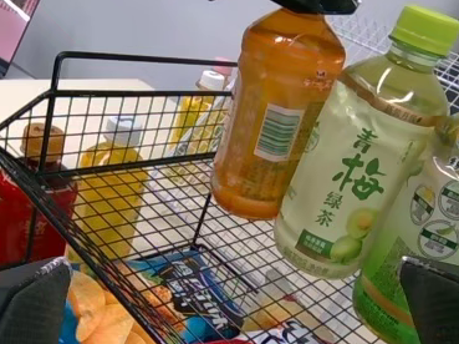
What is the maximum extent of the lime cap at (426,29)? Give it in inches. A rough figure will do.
1 in
